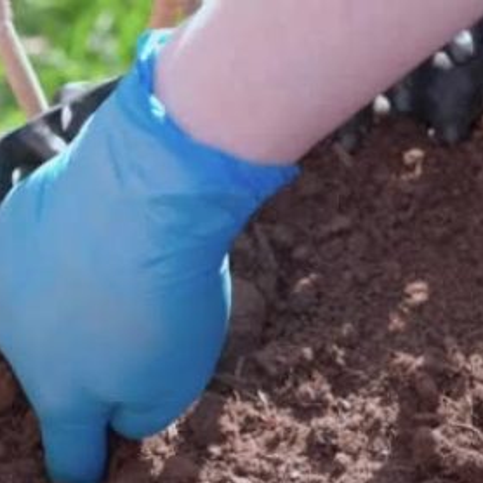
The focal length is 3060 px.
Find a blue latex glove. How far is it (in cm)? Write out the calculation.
Pixel: (120, 273)
Endpoints: (65, 482), (165, 33)
Span in the image = √((165 − 65)² + (482 − 33)²) = 460 px
Physical span ≈ 17.7 cm
Distance = focal length × physical span ÷ span in the image = 3060 × 17.7 ÷ 460 = 117.7 cm
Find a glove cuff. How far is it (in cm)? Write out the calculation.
Pixel: (186, 146)
Endpoints: (129, 73), (261, 204)
Span in the image = √((261 − 129)² + (204 − 73)²) = 186 px
Physical span ≈ 6.9 cm
Distance = focal length × physical span ÷ span in the image = 3060 × 6.9 ÷ 186 = 113.5 cm
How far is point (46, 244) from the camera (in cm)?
118.3
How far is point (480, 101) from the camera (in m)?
1.36
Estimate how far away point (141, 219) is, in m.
1.15
